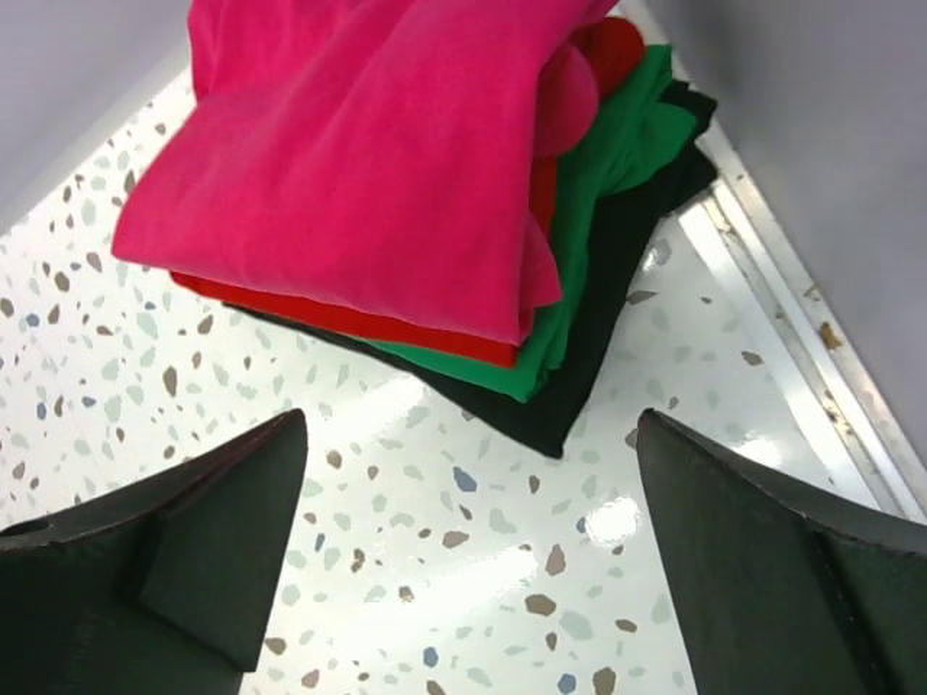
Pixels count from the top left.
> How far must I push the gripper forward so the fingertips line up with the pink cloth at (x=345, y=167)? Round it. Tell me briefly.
12 cm in the pointing direction.
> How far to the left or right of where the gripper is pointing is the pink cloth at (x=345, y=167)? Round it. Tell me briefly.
For the pink cloth at (x=345, y=167): 5 cm to the left.
